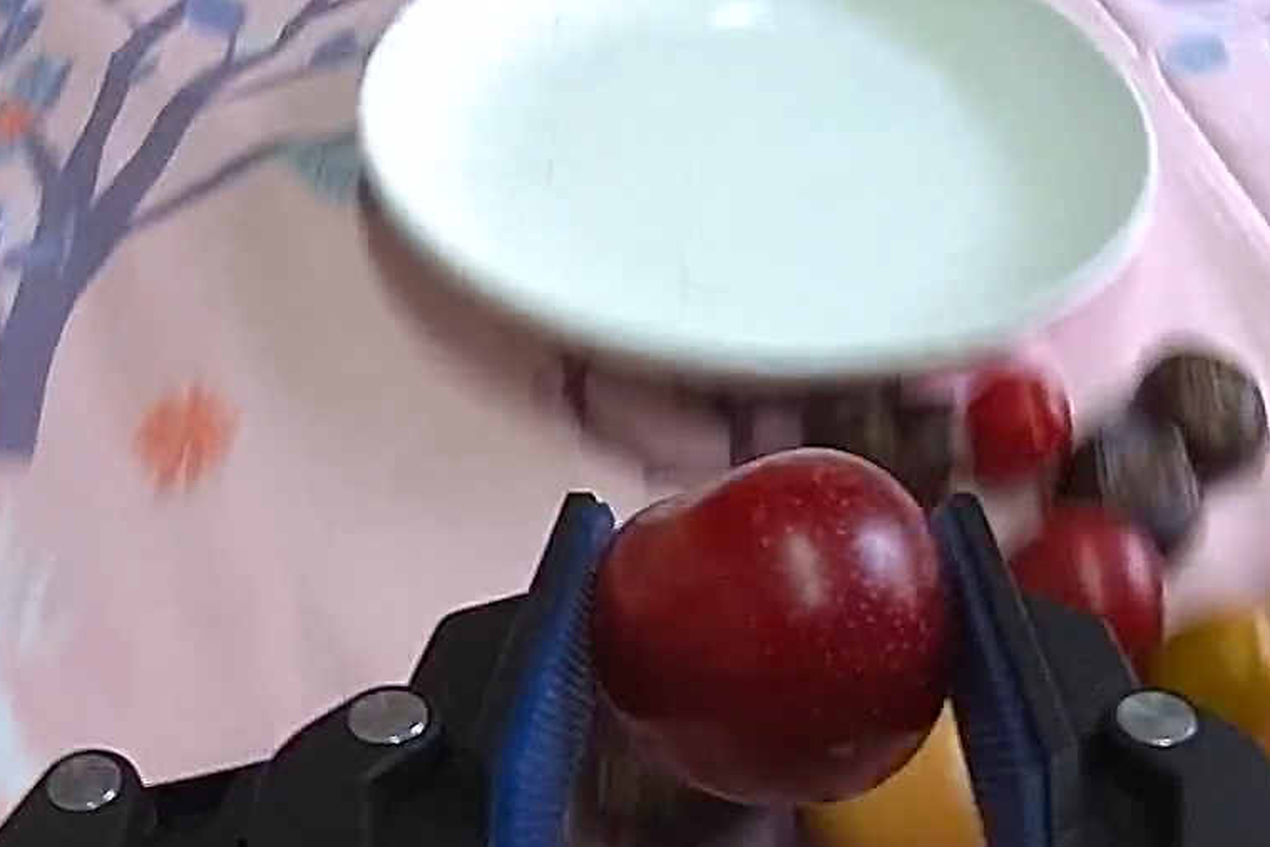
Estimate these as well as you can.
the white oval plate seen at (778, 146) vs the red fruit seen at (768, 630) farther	white oval plate
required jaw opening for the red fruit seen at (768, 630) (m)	0.037
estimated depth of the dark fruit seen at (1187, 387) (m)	0.260
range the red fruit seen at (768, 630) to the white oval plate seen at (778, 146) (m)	0.267
